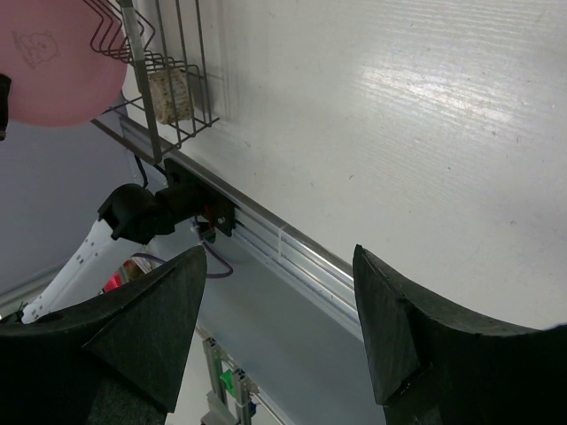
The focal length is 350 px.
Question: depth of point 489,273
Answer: About 282 millimetres.

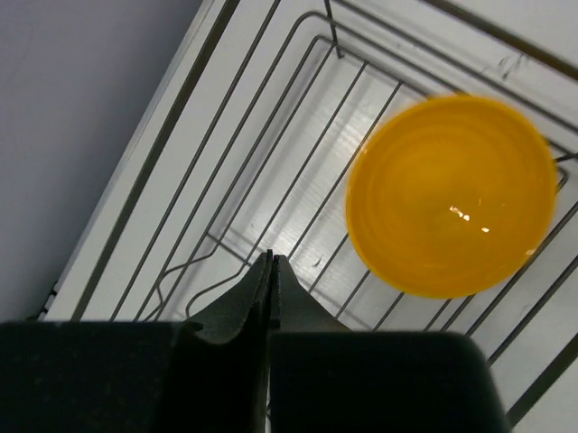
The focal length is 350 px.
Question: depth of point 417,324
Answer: About 297 millimetres.

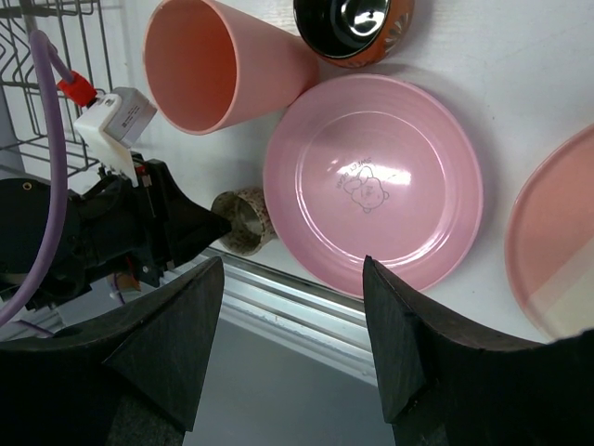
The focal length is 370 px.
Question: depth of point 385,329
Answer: About 104 millimetres.

